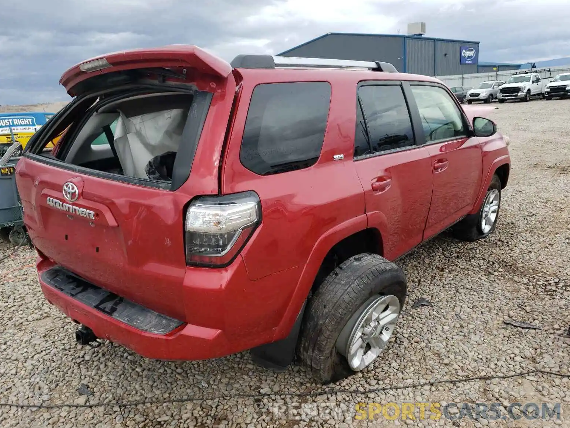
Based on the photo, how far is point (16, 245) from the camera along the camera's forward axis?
17.1 feet

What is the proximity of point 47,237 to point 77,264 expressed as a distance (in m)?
0.30

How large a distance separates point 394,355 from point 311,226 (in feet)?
4.26

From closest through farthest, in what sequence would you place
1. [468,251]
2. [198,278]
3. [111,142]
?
[198,278]
[111,142]
[468,251]

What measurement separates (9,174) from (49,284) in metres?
3.33

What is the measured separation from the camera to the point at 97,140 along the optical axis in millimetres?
2913

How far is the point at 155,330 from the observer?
1.88 metres

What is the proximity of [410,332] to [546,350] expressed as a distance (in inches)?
34.2

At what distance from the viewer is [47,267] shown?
2563mm

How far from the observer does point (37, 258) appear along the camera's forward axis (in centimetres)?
263

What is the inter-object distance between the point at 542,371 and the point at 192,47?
2.74 m

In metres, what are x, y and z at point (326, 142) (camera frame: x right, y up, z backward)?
(0.23, 0.39, -2.24)

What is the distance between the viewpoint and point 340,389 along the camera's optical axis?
2461 millimetres

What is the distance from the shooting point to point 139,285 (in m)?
1.93

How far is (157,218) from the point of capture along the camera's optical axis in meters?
1.78

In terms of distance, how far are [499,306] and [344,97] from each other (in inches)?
85.8

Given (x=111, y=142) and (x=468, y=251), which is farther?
(x=468, y=251)

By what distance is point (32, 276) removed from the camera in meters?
4.22

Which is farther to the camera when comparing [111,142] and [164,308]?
[111,142]

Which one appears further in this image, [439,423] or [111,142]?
[111,142]

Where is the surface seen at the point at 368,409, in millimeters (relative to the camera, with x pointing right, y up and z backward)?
(474, -1103, -2313)

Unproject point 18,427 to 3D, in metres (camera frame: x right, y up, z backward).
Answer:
(-1.50, -1.19, -2.27)

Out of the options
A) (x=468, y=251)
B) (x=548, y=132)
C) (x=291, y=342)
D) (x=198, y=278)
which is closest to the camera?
(x=198, y=278)
